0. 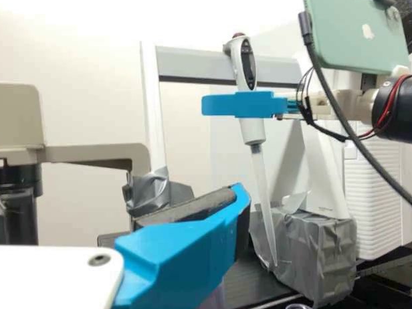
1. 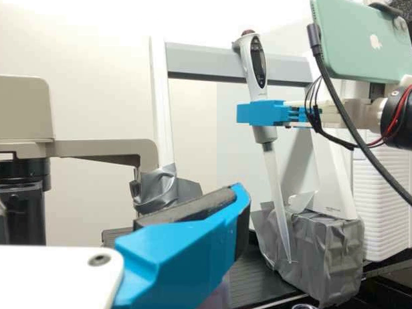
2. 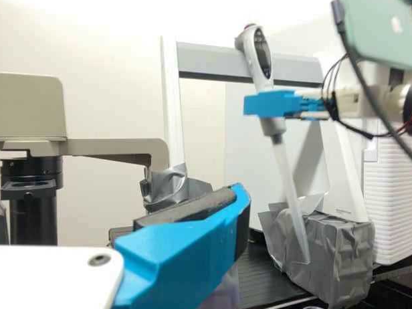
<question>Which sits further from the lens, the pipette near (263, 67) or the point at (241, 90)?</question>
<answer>The point at (241, 90)</answer>
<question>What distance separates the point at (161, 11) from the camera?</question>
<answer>About 107.4cm</answer>
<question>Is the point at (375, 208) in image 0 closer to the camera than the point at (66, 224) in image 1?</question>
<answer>Yes</answer>
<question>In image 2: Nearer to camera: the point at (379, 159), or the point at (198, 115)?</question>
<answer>The point at (379, 159)</answer>
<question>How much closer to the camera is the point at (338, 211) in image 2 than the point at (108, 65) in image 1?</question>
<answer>54.1cm</answer>
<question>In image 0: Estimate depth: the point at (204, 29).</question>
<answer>About 116.3cm</answer>
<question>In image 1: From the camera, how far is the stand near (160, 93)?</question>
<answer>About 40.4cm</answer>
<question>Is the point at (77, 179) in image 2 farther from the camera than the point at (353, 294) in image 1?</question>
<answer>Yes</answer>
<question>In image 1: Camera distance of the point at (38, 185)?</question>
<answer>About 29.6cm</answer>
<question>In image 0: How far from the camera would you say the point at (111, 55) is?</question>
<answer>About 102.9cm</answer>
